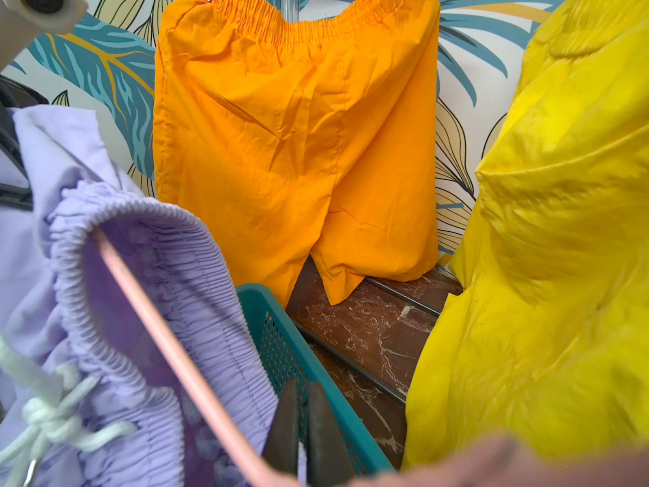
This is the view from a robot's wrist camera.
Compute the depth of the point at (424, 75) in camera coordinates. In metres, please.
0.428 metres.
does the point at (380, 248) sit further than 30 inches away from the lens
No.
